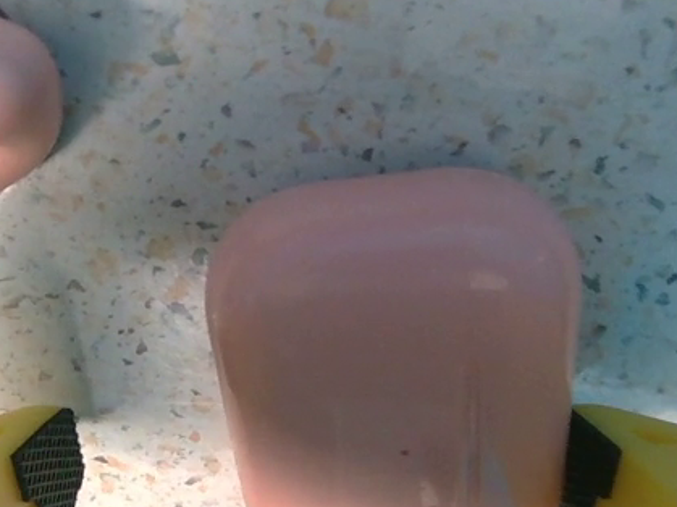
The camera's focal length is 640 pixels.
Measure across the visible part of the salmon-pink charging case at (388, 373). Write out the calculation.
True size ≈ 4.3 cm
Edge pixels: (220, 378), (572, 369)
Size in pixels = √((572 − 220)² + (378 − 369)²) = 352 px
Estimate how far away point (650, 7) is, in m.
0.074
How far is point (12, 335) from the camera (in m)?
0.093
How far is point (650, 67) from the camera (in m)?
0.077
